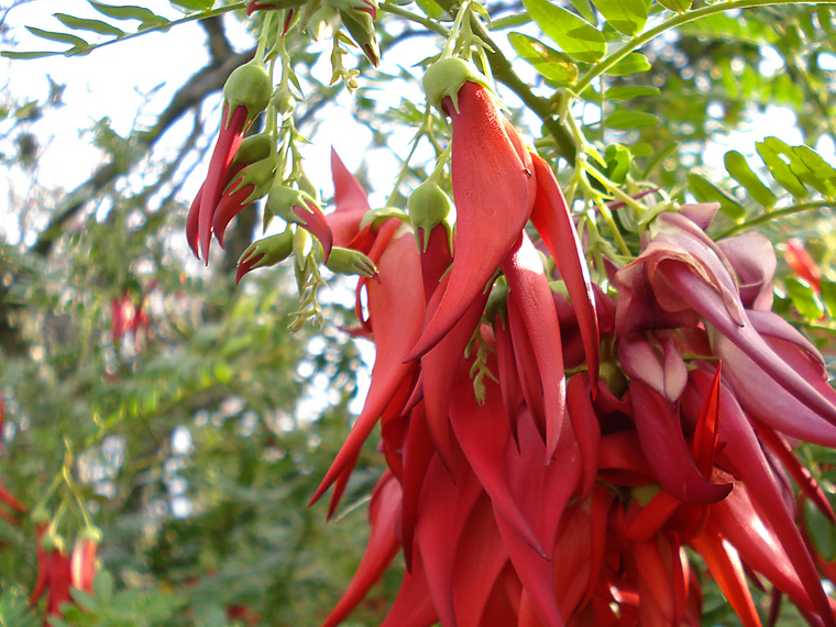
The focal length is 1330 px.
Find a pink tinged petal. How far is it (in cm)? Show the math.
Position in the image: (388, 338)
Edges: (314, 503), (408, 237)
Size in pixels = √((408 − 314)² + (503 − 237)²) = 282 px
Actual size ≈ 5.9 cm
Distance = focal length × actual size ÷ size in pixels = 1330 × 5.9 ÷ 282 = 27.8 cm
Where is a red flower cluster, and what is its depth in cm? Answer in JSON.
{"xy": [594, 460], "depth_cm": 27.5}
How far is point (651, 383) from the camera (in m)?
0.278
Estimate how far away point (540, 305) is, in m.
0.261
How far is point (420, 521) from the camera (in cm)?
28.5
